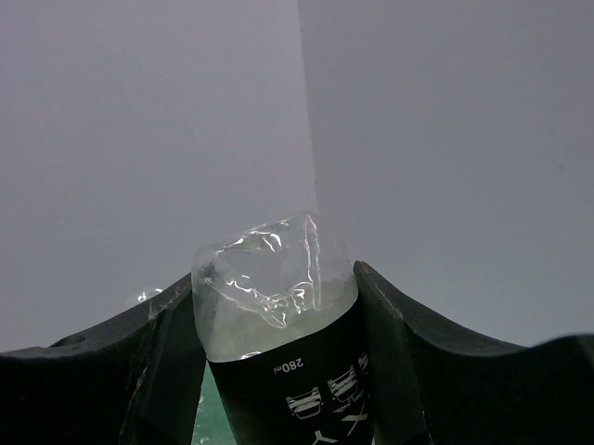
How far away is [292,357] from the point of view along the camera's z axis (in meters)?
0.100

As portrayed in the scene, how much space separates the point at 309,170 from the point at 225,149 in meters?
0.145

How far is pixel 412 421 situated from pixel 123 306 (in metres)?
0.457

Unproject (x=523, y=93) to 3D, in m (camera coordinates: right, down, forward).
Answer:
(0.205, -0.121, 0.331)

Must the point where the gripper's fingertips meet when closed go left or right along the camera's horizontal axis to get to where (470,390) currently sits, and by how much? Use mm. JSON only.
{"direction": "right", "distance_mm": 29}

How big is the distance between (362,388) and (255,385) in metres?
0.033

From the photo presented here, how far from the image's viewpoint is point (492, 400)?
4.8cm

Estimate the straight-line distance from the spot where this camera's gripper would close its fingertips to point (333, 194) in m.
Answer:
0.448

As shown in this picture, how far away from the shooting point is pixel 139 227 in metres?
0.445

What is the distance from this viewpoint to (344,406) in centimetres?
10.7

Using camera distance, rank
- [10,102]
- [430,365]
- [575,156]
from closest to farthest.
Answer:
[430,365]
[575,156]
[10,102]

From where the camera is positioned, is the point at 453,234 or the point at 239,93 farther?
the point at 239,93

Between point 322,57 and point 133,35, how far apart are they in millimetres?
252

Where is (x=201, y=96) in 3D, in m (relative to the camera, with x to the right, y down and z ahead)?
(-0.120, -0.158, 0.451)

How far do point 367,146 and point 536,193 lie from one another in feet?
0.728

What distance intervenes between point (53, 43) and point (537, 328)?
56.7 centimetres

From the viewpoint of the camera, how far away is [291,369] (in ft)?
0.331

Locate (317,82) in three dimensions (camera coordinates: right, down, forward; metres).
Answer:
(0.028, -0.210, 0.540)

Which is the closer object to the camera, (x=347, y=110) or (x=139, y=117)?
(x=139, y=117)

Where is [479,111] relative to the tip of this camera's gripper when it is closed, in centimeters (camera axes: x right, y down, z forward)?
(18.8, -13.4, 22.0)

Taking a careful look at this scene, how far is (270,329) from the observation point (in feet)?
0.334

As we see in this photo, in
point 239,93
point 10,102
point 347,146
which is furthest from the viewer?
point 347,146

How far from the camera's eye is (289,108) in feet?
1.726

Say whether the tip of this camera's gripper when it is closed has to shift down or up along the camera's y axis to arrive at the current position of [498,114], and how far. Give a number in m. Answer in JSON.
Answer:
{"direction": "up", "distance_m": 0.127}

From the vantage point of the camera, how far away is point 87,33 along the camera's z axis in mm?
369

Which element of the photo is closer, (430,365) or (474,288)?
(430,365)

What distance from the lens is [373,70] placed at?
462mm
